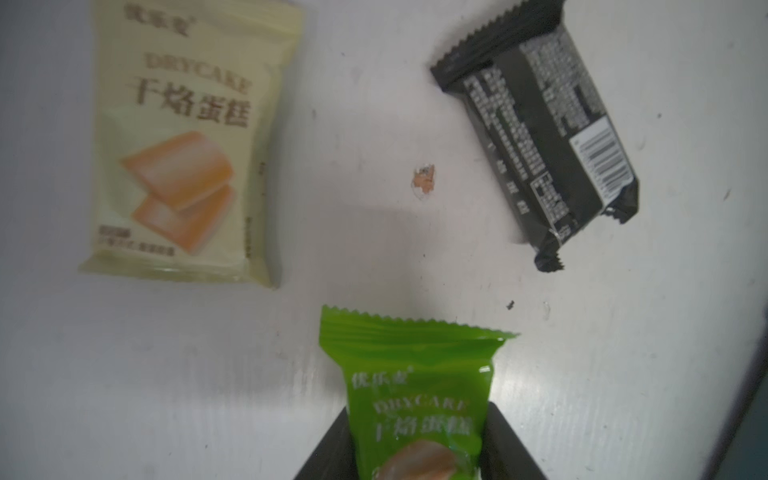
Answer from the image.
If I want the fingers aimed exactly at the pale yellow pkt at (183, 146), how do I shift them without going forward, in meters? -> Move 0.064 metres to the left and 0.077 metres up to align with the pale yellow pkt at (183, 146).
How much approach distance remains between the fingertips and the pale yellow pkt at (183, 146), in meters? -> The pale yellow pkt at (183, 146) is 0.023 metres ahead.
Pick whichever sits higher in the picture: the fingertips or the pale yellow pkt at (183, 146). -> The pale yellow pkt at (183, 146) is higher in the picture.
